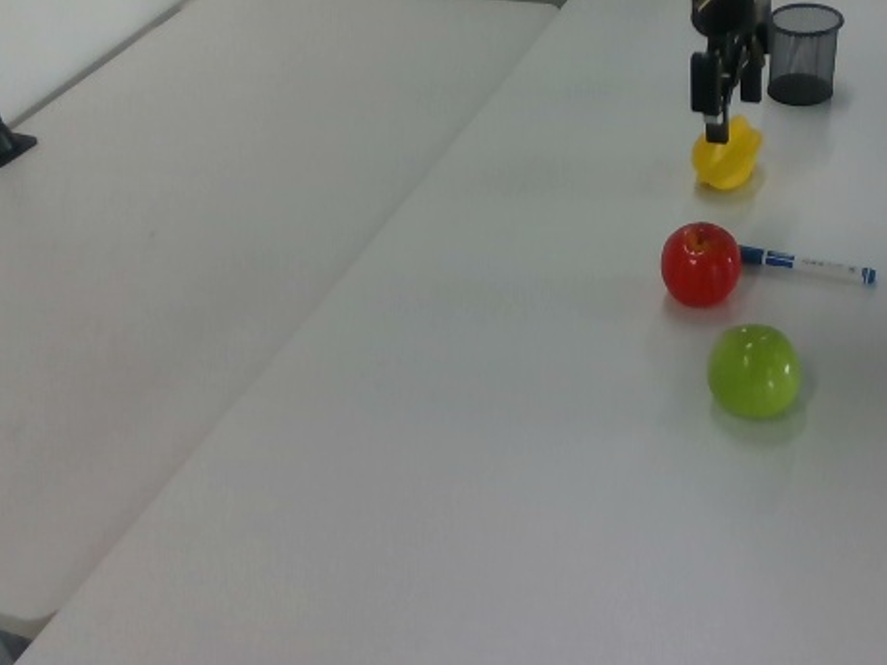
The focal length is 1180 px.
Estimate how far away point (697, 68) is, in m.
1.09
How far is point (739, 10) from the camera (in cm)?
108.1
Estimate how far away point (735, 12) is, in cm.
108.1
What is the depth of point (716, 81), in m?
1.09
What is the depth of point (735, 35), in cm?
111.4
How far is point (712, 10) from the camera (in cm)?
108.7
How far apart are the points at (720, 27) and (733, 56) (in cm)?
3.8
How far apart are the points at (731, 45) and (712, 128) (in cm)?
8.2
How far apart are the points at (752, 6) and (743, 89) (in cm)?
14.2
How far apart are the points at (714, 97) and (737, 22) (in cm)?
7.2
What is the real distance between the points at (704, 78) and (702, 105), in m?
0.03
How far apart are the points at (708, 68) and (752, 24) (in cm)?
5.9
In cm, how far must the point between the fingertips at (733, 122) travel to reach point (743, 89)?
4.4
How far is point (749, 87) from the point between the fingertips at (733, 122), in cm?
4.5
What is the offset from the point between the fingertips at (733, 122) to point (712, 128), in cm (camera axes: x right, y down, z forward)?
-2.9, 1.2, -5.0
